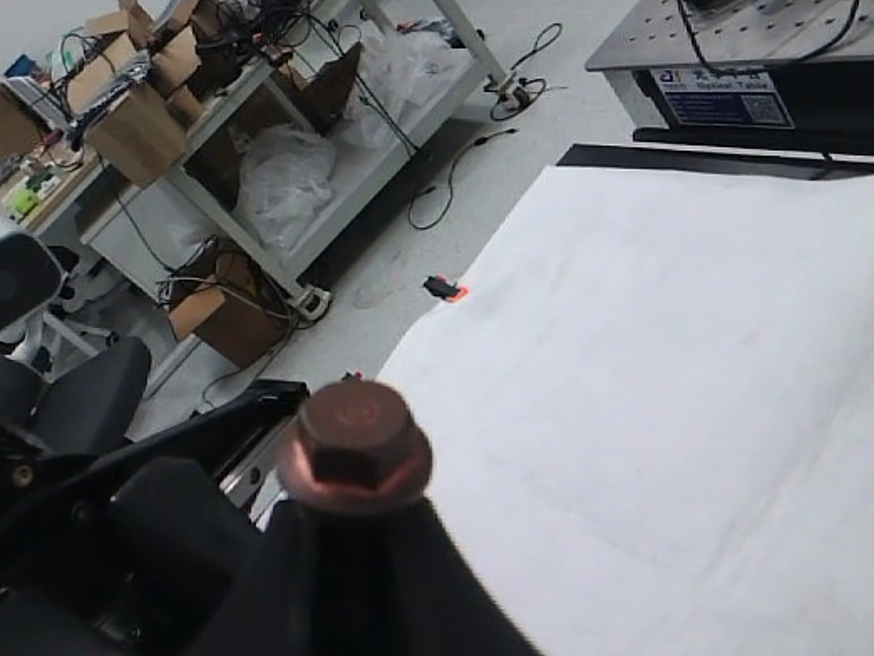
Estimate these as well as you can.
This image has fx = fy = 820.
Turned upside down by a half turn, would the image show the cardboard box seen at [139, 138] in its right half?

yes

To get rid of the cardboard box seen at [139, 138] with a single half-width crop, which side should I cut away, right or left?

left

